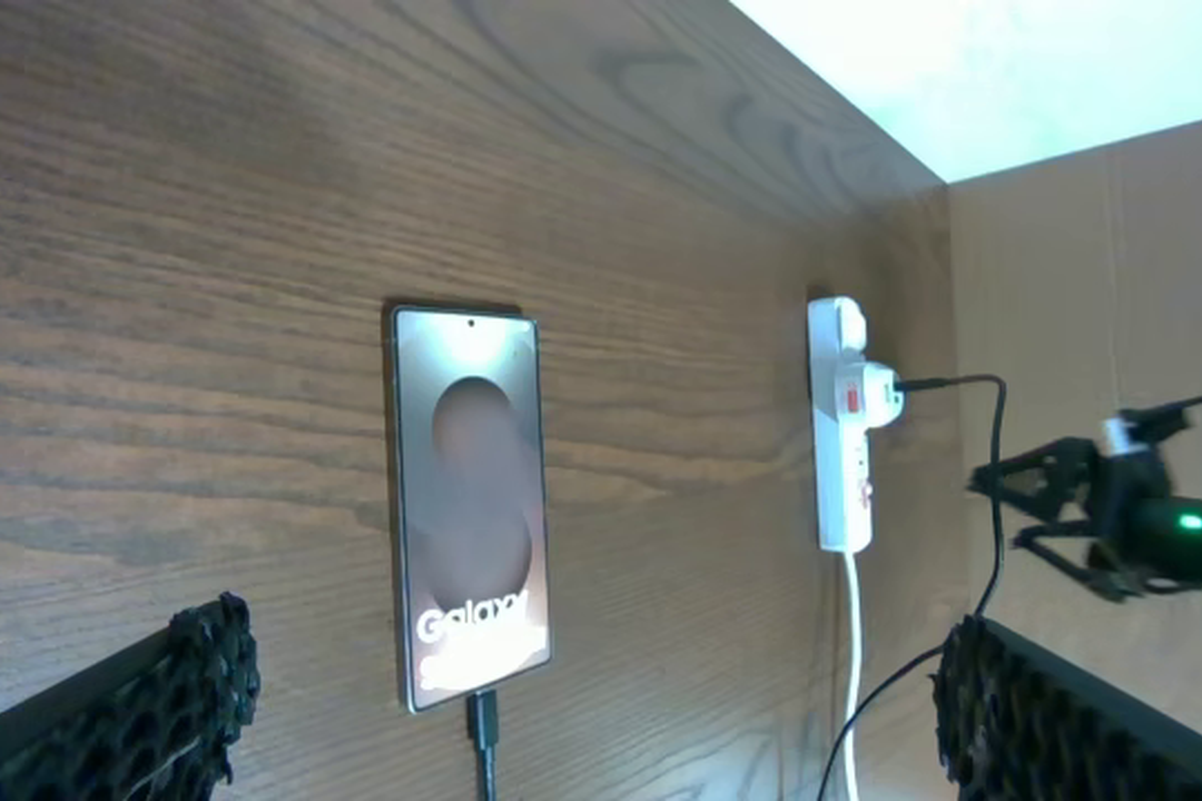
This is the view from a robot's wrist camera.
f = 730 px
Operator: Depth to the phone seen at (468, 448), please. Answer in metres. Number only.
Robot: 0.309
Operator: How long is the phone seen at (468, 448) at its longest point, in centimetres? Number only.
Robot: 16.0
